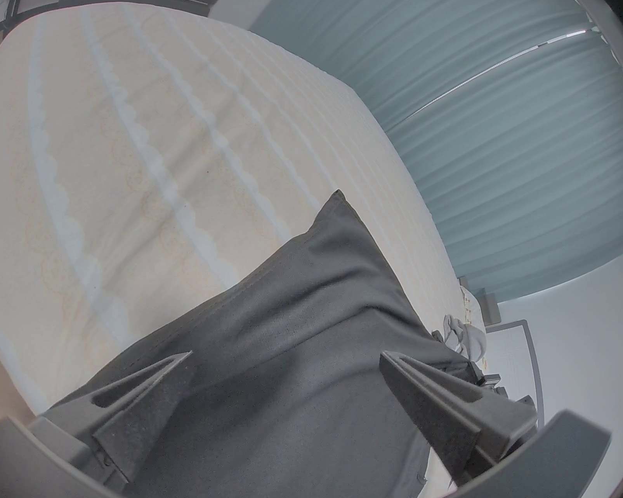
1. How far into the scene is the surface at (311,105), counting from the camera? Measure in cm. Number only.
38.0
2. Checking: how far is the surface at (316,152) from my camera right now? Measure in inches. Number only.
12.0
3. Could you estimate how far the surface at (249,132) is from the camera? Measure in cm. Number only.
21.0
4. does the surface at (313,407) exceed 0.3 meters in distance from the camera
no
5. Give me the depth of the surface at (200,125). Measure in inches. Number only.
6.5
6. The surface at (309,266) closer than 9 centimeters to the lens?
no
